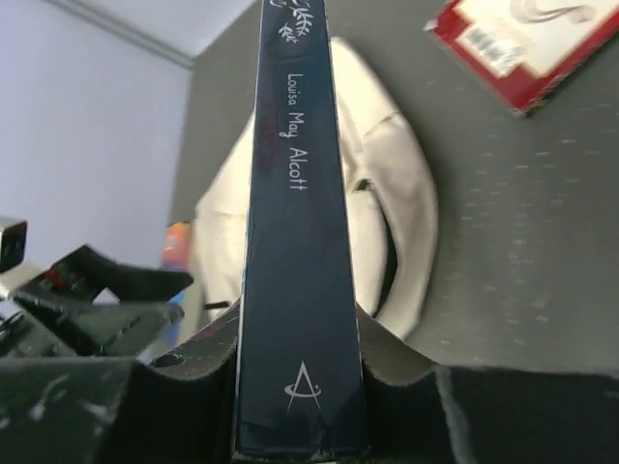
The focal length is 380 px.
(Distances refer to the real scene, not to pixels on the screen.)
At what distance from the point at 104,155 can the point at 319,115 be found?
0.807 metres

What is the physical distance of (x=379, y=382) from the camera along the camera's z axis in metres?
0.071

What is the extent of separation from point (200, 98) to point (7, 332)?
2.011 feet

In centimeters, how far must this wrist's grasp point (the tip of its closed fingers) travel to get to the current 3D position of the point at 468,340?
19.9

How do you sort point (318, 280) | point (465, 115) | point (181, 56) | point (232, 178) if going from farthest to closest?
1. point (181, 56)
2. point (232, 178)
3. point (465, 115)
4. point (318, 280)

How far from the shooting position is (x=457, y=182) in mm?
321

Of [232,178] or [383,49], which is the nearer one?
[383,49]

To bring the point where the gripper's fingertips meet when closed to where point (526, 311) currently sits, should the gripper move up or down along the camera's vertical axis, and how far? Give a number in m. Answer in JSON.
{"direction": "down", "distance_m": 0.034}

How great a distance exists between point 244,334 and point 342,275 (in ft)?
0.088

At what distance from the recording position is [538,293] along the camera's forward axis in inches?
10.25

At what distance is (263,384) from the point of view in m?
0.077

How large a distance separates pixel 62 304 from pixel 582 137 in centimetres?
39.9

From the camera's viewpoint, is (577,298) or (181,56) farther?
(181,56)

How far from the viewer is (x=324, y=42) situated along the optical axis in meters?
0.134

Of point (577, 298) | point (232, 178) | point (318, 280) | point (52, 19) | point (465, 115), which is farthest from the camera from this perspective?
point (52, 19)

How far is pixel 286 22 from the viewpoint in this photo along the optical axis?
0.459 feet

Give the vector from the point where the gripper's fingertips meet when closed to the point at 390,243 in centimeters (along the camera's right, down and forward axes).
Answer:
(6.9, -1.4, 15.7)

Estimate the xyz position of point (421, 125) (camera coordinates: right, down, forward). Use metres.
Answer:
(0.107, -0.105, 0.360)

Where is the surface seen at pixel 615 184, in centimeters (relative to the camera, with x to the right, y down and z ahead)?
(19.5, -3.3, 23.9)

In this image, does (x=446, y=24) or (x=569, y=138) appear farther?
(x=446, y=24)

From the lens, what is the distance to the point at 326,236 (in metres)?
0.097

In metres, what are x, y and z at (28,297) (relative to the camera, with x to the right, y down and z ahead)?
(-0.212, 0.047, 0.283)

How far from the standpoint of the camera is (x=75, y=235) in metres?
0.742

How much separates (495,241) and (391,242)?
0.258ft

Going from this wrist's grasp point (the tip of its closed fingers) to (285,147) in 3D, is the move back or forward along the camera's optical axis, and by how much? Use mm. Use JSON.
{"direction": "back", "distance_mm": 39}

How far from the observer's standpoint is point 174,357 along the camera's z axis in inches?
3.06

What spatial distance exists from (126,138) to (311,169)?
83.6 cm
